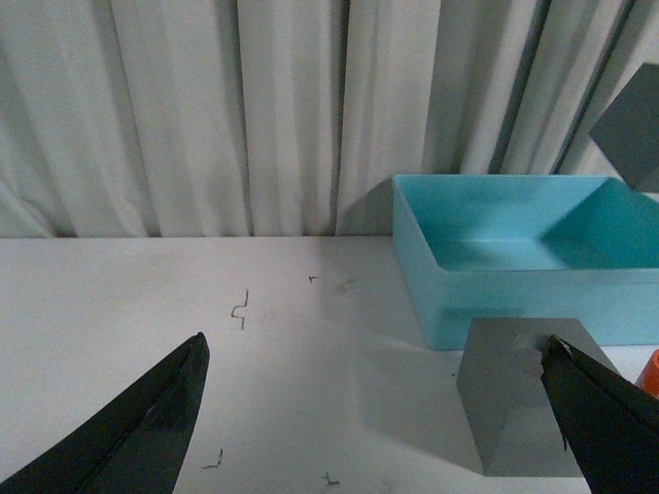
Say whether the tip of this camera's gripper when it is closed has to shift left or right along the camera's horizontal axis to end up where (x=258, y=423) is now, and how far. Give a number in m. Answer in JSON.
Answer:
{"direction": "left", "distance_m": 0.069}

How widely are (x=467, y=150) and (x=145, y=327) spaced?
18.16 inches

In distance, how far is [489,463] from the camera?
30.1cm

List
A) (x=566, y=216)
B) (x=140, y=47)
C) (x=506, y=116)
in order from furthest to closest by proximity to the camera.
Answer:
(x=566, y=216)
(x=506, y=116)
(x=140, y=47)

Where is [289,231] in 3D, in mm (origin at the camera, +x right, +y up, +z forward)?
(-59, 33, 617)

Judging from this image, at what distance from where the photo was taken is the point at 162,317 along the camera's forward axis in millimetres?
465

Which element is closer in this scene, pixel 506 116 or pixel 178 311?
pixel 178 311

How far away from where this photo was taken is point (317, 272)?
0.541 m

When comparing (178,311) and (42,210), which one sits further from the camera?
(42,210)

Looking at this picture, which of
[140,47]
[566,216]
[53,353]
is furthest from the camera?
[566,216]

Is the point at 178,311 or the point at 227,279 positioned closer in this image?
the point at 178,311

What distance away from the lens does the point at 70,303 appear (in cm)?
48.5

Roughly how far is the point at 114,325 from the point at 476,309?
1.257 feet

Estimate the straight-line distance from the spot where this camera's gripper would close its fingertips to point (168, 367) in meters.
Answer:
0.046

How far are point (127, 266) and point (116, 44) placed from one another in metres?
0.272

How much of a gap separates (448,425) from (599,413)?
0.964 feet

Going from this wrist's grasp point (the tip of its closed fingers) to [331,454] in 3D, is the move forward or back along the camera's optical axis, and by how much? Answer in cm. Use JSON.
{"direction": "forward", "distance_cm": 22.3}

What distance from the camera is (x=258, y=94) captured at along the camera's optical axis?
491 mm

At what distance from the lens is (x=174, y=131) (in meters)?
0.513

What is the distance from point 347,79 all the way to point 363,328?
0.293 metres

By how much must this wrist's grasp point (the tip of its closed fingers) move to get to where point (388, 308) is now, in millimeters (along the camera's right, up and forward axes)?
(61, -43, 379)

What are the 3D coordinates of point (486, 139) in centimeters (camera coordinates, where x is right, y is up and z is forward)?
(21.1, 15.2, 54.8)

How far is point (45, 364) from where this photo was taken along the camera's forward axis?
40.3cm

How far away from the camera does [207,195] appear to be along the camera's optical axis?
57.2 cm

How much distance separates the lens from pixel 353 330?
448 millimetres

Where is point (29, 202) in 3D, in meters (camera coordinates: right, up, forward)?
(-0.428, 0.073, 0.581)

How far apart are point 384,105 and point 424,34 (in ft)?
0.289
